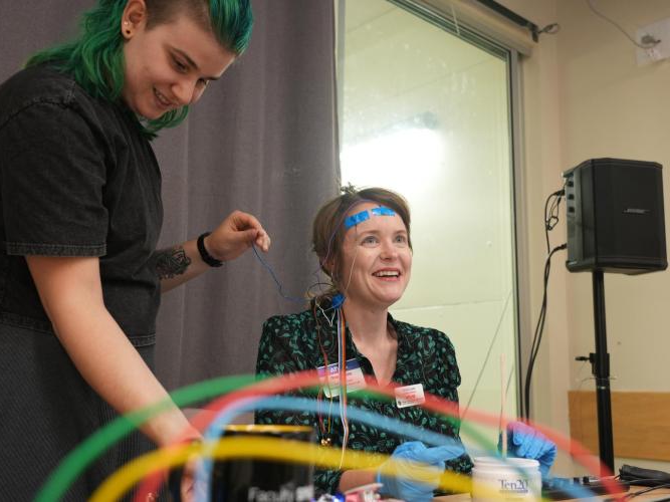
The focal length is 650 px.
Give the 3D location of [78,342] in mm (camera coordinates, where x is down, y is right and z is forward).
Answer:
(126, -352, 888)

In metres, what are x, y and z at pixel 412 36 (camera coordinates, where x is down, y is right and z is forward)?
(-0.98, 0.35, 2.97)

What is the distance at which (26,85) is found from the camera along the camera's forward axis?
956 mm

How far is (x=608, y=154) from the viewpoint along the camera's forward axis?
3.20 metres

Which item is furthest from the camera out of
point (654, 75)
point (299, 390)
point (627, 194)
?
point (654, 75)

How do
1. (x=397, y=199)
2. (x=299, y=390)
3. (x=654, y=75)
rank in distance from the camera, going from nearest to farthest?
(x=299, y=390) < (x=397, y=199) < (x=654, y=75)

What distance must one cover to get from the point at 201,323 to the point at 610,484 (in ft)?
3.77

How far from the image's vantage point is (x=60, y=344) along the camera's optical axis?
101cm

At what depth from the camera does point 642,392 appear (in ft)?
9.55

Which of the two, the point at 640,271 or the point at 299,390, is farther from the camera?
the point at 640,271

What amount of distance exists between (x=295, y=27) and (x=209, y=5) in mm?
1264

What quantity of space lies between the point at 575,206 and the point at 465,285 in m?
0.68

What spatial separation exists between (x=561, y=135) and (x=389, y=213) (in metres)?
1.91

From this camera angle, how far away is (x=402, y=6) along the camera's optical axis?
2.89 m

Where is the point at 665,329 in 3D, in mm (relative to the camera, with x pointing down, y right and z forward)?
(349, 1460, 2902)

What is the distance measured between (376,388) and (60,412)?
915 millimetres

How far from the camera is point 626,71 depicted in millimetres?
3170

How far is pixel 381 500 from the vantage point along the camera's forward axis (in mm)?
927

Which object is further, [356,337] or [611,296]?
[611,296]

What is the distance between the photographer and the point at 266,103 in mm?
2184

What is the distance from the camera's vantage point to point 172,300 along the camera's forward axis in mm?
1791

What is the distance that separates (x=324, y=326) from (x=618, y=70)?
228 cm

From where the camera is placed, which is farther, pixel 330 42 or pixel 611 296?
pixel 611 296
